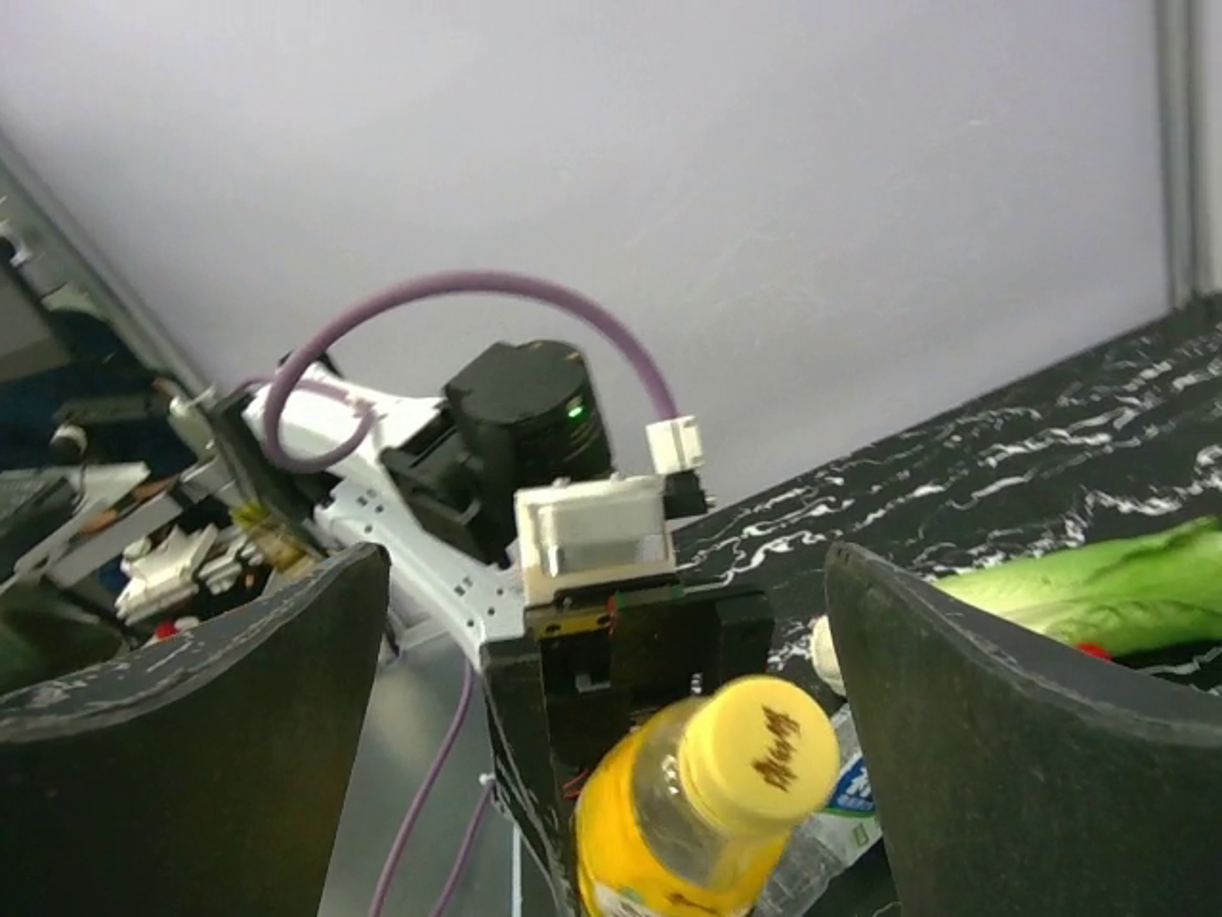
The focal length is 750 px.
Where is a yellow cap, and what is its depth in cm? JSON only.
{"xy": [757, 749], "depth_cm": 14.9}
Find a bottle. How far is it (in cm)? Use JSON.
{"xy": [694, 803], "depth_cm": 16.2}
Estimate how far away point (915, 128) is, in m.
0.734
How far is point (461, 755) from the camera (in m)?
0.741
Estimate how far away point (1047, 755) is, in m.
0.074
